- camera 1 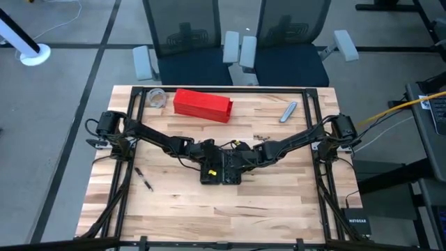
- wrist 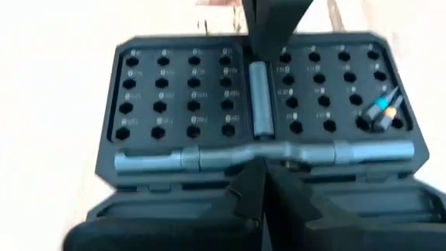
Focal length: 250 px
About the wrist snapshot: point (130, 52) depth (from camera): 15.4 cm
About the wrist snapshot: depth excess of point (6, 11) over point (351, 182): 6.4 cm
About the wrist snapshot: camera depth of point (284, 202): 6.7 cm
